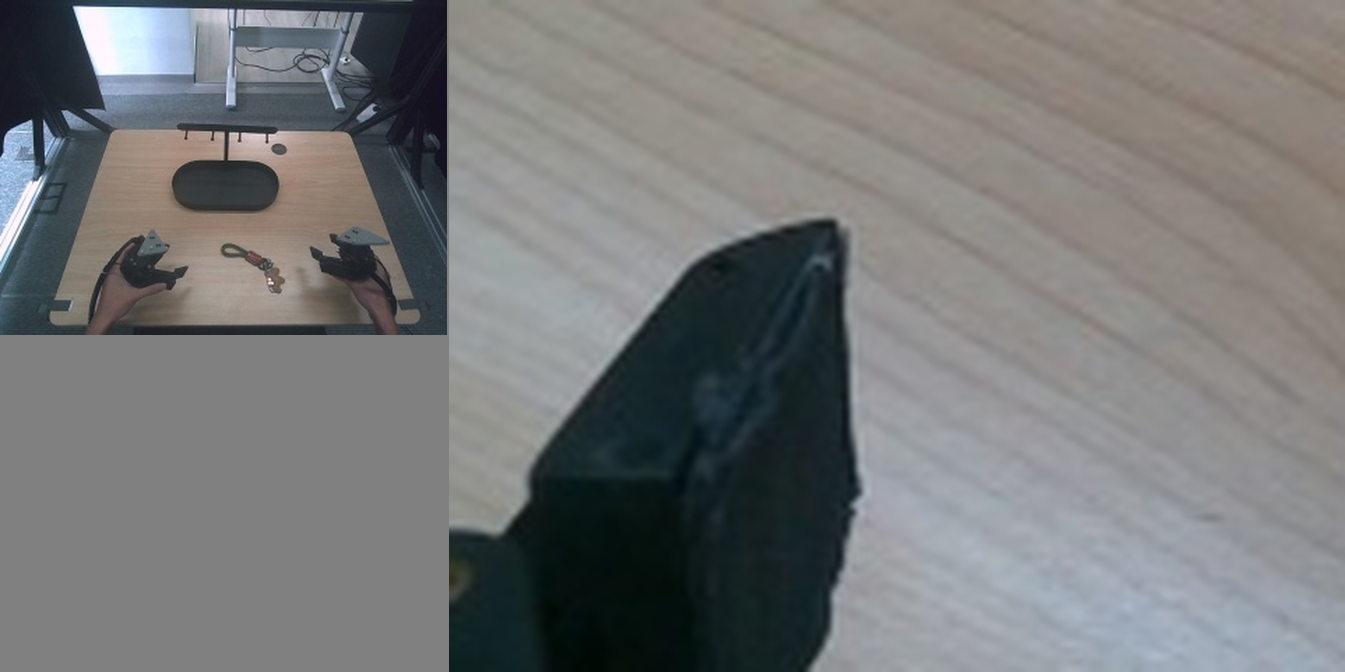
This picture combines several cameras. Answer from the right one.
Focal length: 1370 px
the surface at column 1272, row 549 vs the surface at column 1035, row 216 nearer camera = surface at column 1272, row 549
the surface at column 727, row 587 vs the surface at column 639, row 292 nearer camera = surface at column 727, row 587
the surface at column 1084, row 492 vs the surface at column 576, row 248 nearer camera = surface at column 1084, row 492
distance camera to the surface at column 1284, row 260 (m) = 0.17
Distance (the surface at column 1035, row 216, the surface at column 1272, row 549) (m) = 0.05
